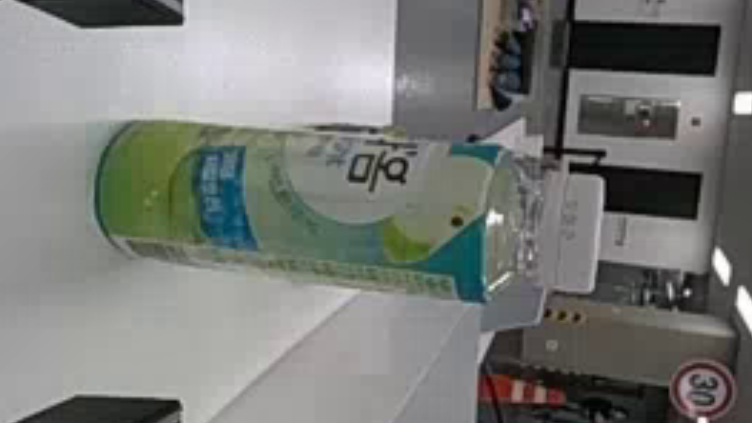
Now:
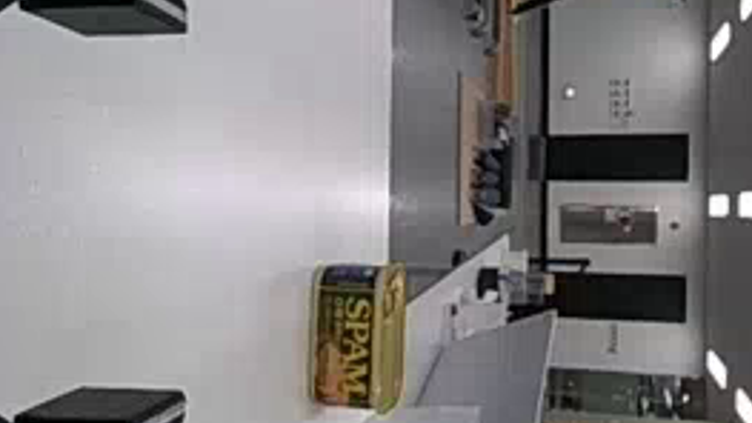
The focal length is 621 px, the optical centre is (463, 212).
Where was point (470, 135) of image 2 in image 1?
[492, 16]
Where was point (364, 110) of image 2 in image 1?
out of view
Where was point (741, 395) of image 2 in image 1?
[743, 293]
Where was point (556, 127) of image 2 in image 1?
[582, 11]
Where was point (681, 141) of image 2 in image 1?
[713, 33]
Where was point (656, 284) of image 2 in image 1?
[670, 180]
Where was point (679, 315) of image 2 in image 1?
[691, 212]
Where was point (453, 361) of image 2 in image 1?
hidden
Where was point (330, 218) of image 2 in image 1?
[324, 74]
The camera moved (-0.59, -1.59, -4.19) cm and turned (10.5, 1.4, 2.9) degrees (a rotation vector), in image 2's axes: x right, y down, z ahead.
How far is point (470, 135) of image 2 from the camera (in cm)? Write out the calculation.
In image 1: (492, 16)
Lens distortion: small
Without the rotation = (492, 16) rotated by (-10.5, -1.4, -2.9) degrees = (469, 135)
Shift in x = 469 − 470 = -1 px, too small to triangulate
Estimated depth ≈ 505.7 cm
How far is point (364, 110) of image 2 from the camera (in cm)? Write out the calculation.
In image 1: out of view, so can't triangulate
Estimated depth ≈ 54.0 cm
